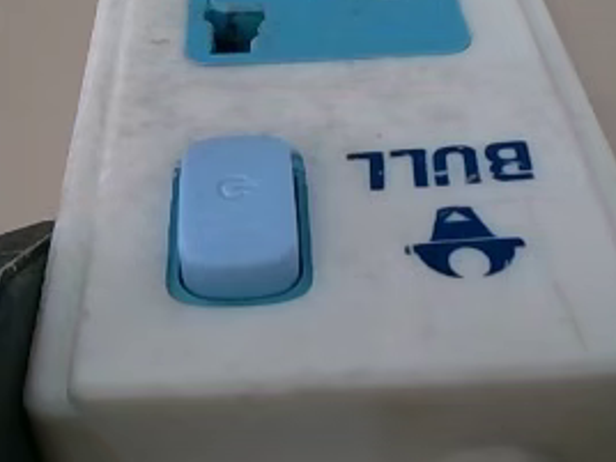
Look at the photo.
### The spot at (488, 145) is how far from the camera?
The z-distance from the camera to the spot at (488, 145) is 0.090m.

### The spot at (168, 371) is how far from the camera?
The z-distance from the camera to the spot at (168, 371) is 0.073m.

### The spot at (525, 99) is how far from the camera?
The z-distance from the camera to the spot at (525, 99) is 0.096m.

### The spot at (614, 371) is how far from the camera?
The z-distance from the camera to the spot at (614, 371) is 0.073m.

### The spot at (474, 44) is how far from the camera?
The z-distance from the camera to the spot at (474, 44) is 0.103m.

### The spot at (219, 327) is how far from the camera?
The z-distance from the camera to the spot at (219, 327) is 0.076m.

